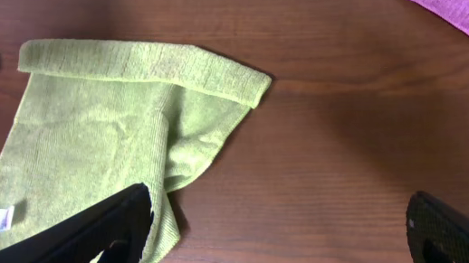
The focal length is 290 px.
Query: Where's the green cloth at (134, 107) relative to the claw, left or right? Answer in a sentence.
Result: In the photo, the green cloth at (134, 107) is found to the left of the gripper.
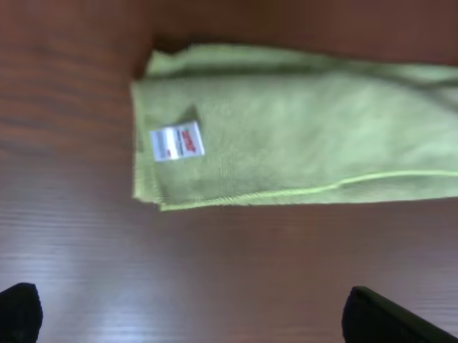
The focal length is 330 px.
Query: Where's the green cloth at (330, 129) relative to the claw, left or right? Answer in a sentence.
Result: In the photo, the green cloth at (330, 129) is found to the right of the gripper.
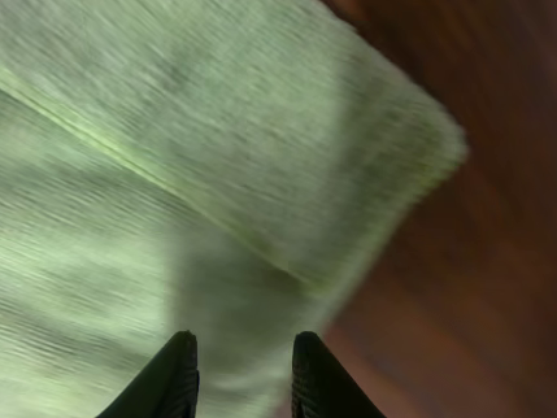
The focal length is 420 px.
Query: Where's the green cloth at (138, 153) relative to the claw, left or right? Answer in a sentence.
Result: In the photo, the green cloth at (138, 153) is found to the left of the gripper.
